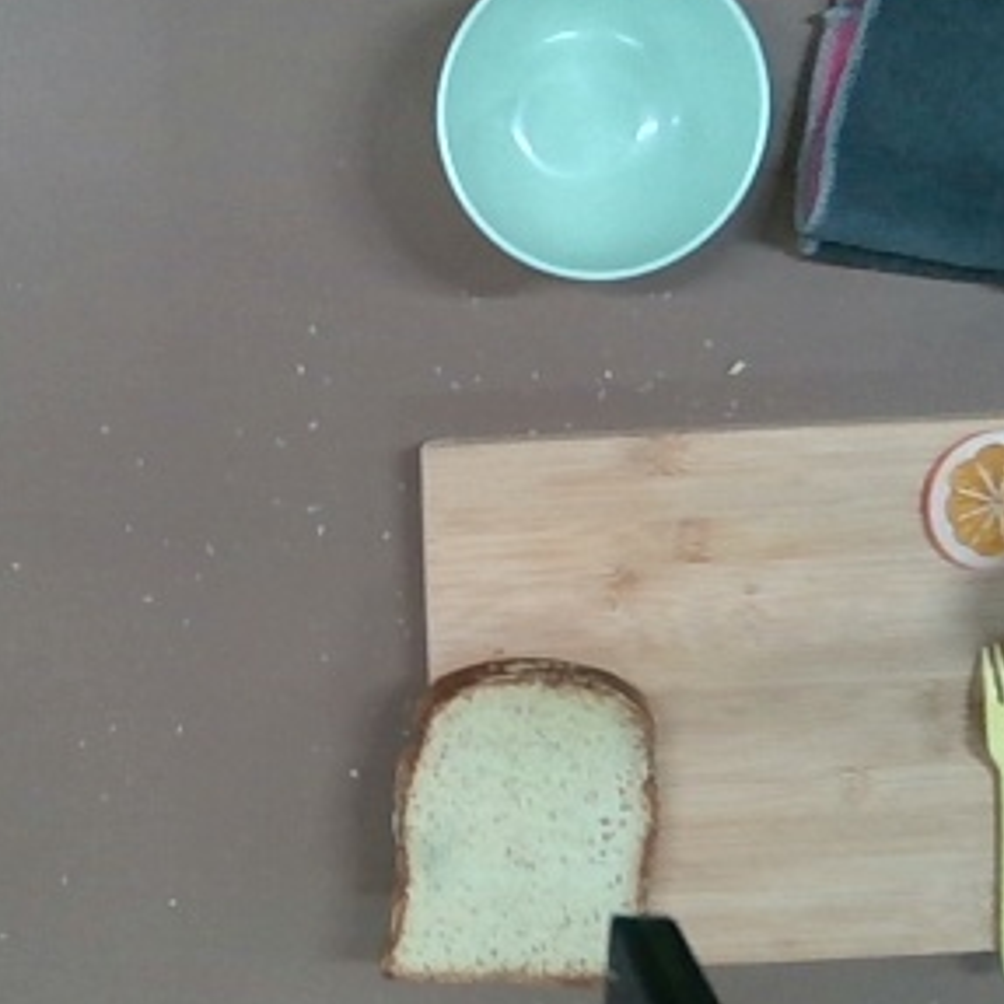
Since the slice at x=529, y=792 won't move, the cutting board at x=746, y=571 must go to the left in the image to meet it.
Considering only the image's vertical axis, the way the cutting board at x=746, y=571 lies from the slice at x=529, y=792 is up.
